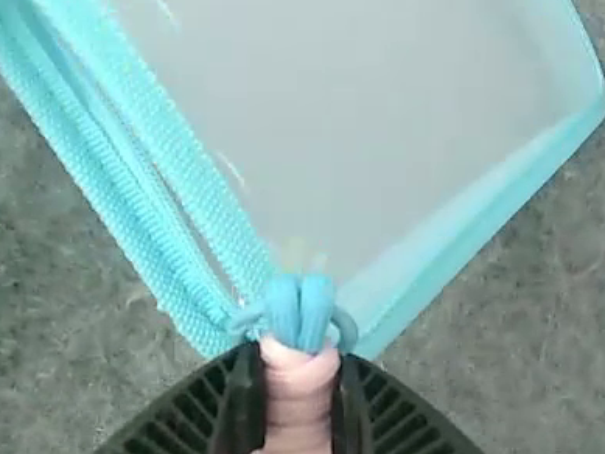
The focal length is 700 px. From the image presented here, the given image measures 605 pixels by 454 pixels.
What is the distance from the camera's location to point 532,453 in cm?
28.3

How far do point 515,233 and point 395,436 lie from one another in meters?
0.20

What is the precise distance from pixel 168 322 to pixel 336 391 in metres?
0.17

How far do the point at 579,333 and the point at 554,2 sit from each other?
0.14 m

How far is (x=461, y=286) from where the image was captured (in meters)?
0.28

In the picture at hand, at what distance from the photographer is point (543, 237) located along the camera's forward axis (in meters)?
0.29

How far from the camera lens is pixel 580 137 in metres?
0.29

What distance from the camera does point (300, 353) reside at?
12.8 centimetres

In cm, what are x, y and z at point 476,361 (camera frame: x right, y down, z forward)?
(7.2, 5.6, 28.4)

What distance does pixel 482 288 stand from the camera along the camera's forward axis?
11.21 inches

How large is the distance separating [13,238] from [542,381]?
22.1 centimetres

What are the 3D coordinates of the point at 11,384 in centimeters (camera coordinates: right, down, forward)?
(-11.5, 6.3, 28.3)

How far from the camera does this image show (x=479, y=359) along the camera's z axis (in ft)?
0.93

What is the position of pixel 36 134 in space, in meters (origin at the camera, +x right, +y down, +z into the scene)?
(-0.104, -0.036, 0.284)

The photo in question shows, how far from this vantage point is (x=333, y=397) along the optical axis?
0.13m

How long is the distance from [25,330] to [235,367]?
0.615 feet

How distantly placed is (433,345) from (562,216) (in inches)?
2.99

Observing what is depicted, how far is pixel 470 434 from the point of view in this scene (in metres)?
0.28
